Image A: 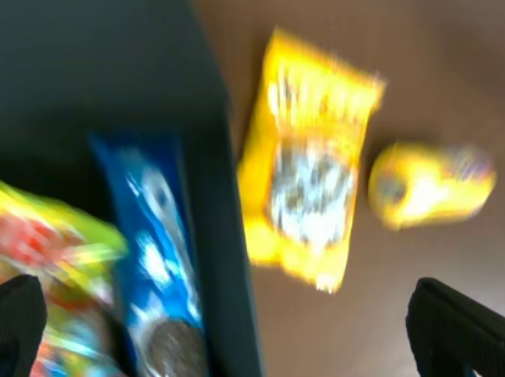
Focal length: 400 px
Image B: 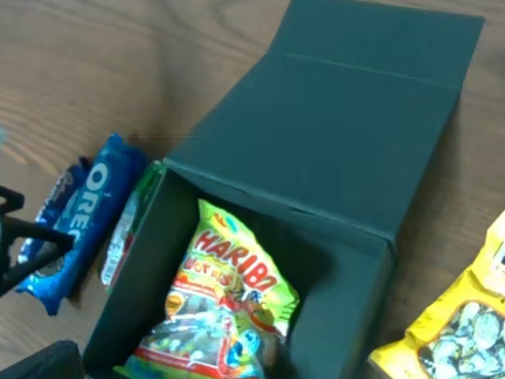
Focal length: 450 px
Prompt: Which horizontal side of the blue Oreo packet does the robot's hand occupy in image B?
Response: Right

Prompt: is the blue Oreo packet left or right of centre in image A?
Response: Left

